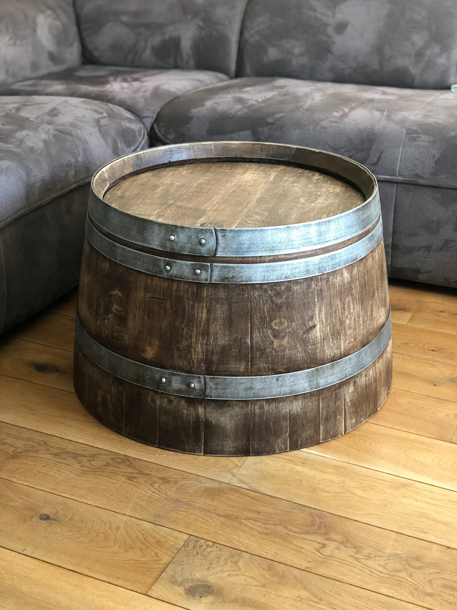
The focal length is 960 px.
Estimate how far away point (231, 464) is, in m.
2.044
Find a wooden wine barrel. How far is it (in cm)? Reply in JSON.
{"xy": [233, 298], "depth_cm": 191.9}
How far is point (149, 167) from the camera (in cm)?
232.6
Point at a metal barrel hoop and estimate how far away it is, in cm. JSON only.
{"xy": [233, 383], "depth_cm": 196.3}
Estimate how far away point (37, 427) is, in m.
2.166
